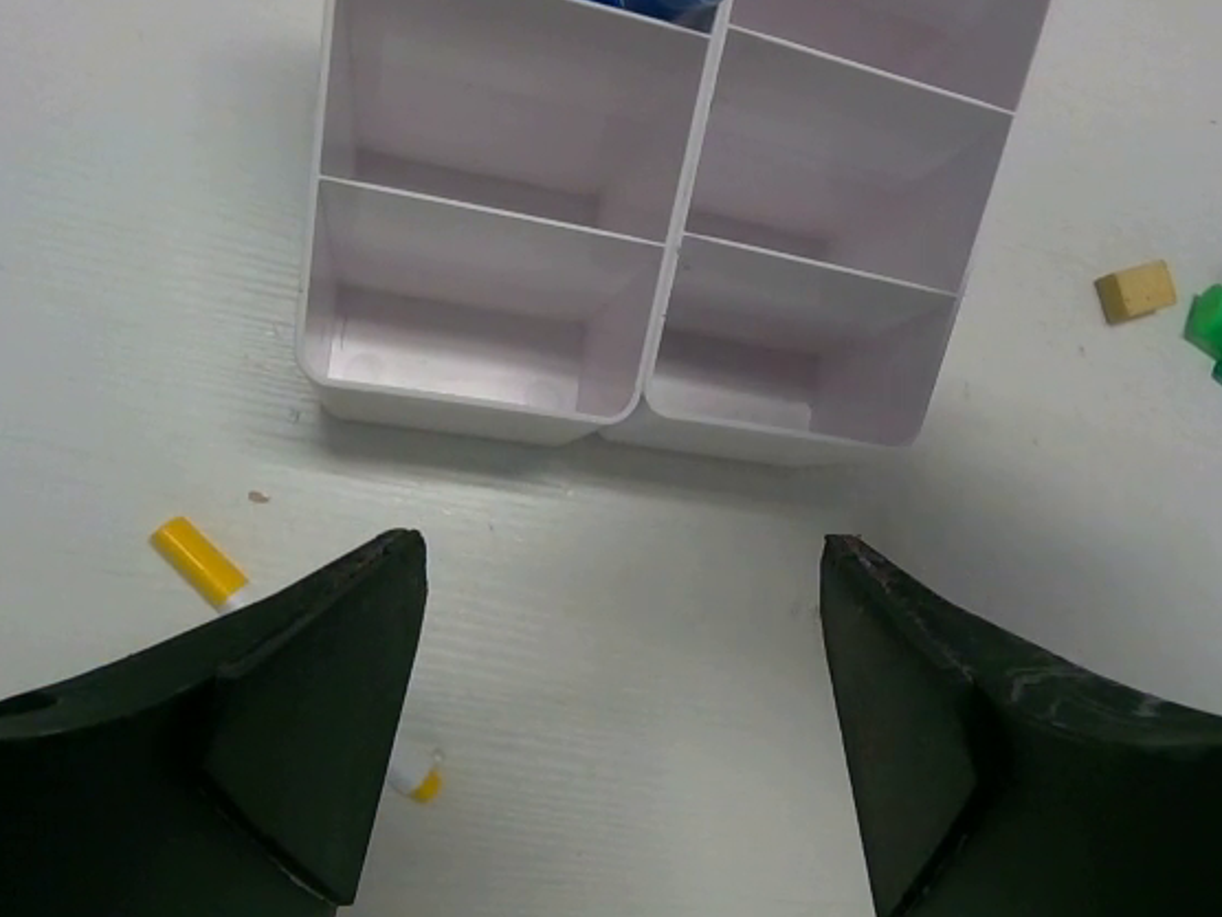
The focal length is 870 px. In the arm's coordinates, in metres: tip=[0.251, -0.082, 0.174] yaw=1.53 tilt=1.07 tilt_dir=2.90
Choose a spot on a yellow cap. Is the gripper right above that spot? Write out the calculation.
Yellow cap: pixel (179, 544)
Going straight down, the gripper lands at: (476, 569)
Error right in the picture ≈ -0.094 m
Error up in the picture ≈ 0.006 m
Picture right, in the arm's axes = (cos(yaw), sin(yaw)) = (cos(1.53), sin(1.53)) = (0.041, 0.999)
Picture up, in the arm's axes = (-sin(yaw), cos(yaw)) = (-0.999, 0.041)
Move = error right · picture right + error up · picture up = -0.094 · (0.041, 0.999) + 0.006 · (-0.999, 0.041) = (-0.010, -0.094) m
New position = tip + move = (0.251, -0.082) + (-0.010, -0.094) = (0.241, -0.176) m
Length of the move = √((-0.010)² + (-0.094)²) = 0.095 m
Lined up (within 0.02 m)? 0.095 ≥ 0.02, so no
